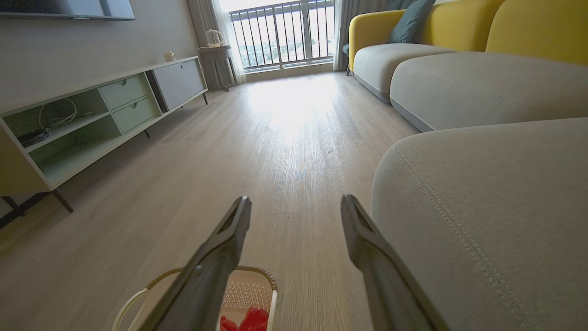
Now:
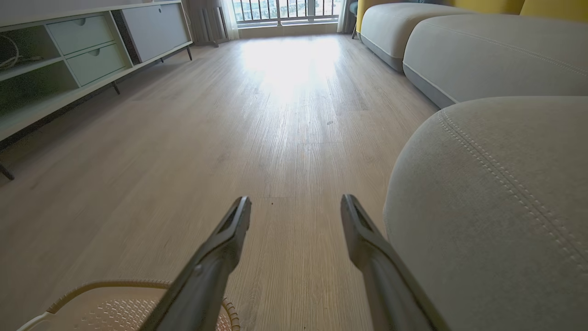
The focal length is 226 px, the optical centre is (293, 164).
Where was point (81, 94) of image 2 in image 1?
[123, 140]
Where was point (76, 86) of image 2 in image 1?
[119, 134]
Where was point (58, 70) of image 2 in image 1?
[106, 122]
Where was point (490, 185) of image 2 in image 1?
[410, 182]
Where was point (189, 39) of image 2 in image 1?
[205, 87]
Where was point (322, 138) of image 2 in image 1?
[325, 164]
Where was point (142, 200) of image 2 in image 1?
[184, 222]
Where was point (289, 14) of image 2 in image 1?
[289, 59]
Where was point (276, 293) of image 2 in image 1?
[296, 280]
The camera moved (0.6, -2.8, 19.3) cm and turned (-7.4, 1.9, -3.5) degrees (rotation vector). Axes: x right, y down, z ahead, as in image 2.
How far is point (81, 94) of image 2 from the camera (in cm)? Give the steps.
Same point in image 1: (123, 140)
Lens distortion: too large to triangulate
Estimated depth ≈ 111.3 cm
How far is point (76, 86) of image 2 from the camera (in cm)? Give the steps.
Same point in image 1: (119, 134)
Lens distortion: too large to triangulate
Estimated depth ≈ 111.6 cm
